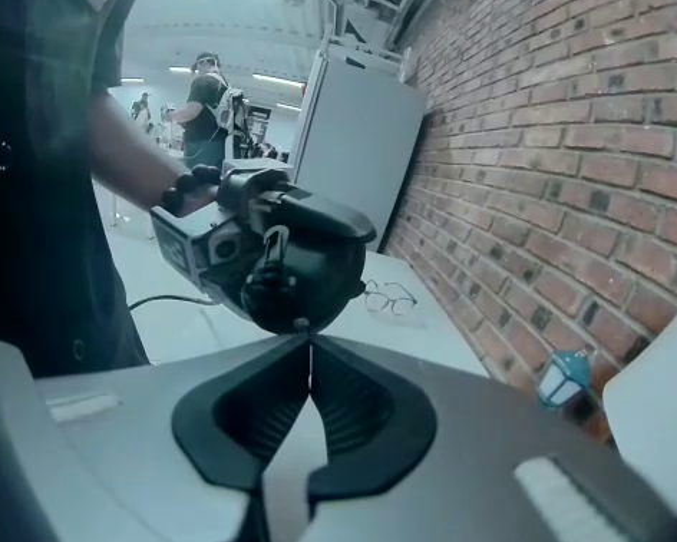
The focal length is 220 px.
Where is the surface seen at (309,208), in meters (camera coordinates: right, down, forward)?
(-0.022, -0.047, 0.158)

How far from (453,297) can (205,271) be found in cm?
63.1

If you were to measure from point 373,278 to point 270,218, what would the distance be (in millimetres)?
543

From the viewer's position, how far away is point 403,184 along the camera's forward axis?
1083 mm

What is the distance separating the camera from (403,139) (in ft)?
2.769

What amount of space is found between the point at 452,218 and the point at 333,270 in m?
0.661

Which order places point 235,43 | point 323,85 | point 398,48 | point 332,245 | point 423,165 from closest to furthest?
point 332,245
point 323,85
point 423,165
point 398,48
point 235,43

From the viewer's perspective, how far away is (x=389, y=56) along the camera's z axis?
3.469 feet

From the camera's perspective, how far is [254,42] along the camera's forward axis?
2062mm

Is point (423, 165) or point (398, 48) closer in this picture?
point (423, 165)

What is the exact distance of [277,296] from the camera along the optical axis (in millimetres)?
132

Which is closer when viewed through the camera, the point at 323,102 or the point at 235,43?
the point at 323,102

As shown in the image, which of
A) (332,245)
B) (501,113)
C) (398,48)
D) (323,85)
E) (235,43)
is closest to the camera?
(332,245)

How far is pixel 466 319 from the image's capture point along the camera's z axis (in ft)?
1.771

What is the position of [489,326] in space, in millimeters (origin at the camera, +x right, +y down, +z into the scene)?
(350, 139, 463)

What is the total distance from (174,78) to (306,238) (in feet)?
15.735

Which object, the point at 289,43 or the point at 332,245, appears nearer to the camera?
the point at 332,245

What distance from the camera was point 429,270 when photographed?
75.0 centimetres

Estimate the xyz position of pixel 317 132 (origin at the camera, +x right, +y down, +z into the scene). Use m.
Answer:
(-0.081, -0.589, 0.802)

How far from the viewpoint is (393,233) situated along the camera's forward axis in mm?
1107

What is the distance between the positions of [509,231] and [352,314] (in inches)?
16.40

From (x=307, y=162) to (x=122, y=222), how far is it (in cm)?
233.2

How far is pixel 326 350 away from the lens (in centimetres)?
10.3
